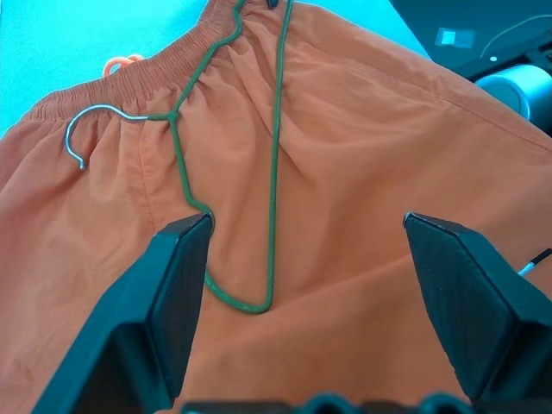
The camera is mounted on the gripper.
The image puts point (104, 115) at a depth of 0.268 meters.
With point (485, 133) set to zero depth, point (51, 163) sits at 0.050 meters.
From the viewpoint of this photo, point (289, 40) is 0.267 meters away.
Checking point (411, 185) against point (189, 167), the farther from the camera turns out to be point (189, 167).
The direct distance between point (51, 163) and point (218, 161) works out to 0.132 meters.
The 3D distance between point (104, 115) and point (411, 185) comes to 0.234 meters.
The distance from point (485, 133) to point (189, 167) is 0.188 meters.
